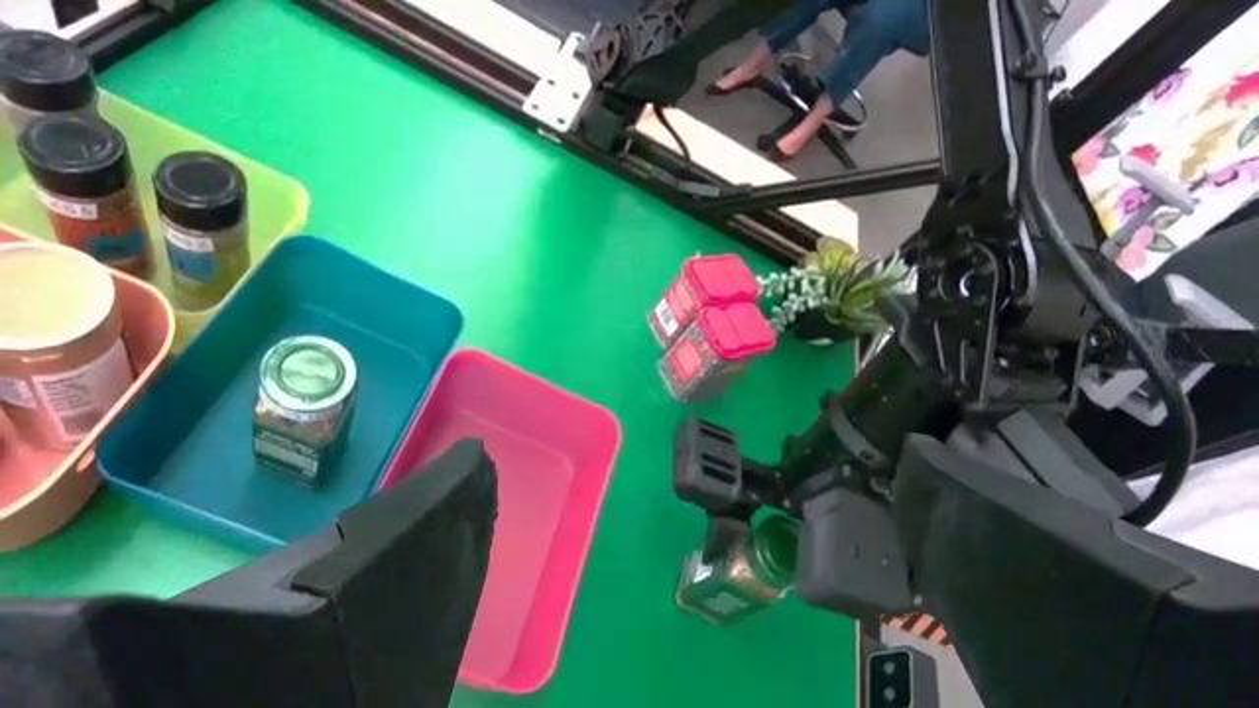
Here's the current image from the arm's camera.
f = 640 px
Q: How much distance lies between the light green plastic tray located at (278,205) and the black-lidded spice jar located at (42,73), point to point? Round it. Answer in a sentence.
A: My estimate is 13 centimetres.
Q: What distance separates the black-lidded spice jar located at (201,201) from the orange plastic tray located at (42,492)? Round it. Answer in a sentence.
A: It's about 17 centimetres.
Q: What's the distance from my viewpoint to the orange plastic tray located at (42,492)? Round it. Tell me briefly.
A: 28 centimetres, roughly.
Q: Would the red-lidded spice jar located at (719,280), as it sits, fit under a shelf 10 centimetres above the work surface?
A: Yes.
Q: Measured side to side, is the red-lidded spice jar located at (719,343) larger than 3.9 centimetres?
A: Yes.
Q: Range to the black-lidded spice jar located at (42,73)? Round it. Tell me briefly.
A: Close to 35 centimetres.
